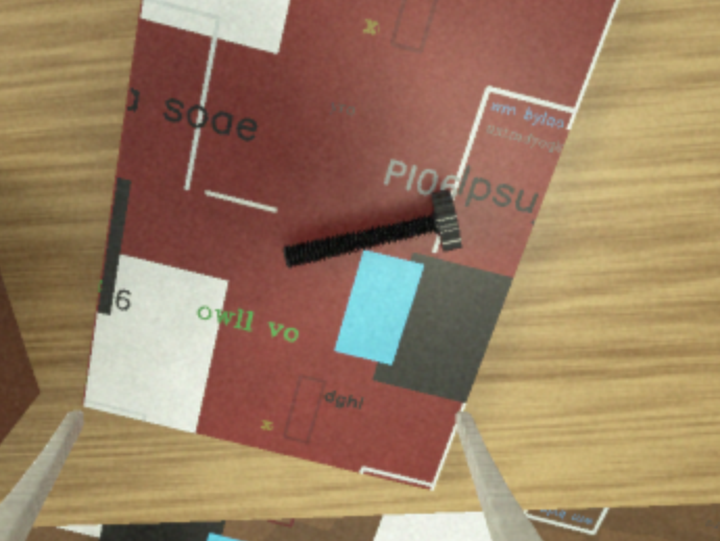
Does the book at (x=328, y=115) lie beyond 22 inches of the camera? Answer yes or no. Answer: No
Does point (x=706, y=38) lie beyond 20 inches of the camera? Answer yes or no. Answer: No
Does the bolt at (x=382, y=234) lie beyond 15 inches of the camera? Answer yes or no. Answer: No
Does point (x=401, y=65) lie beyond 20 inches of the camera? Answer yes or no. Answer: No
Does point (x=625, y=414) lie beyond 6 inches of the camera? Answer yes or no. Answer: Yes
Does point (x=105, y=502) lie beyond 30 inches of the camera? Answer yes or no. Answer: No
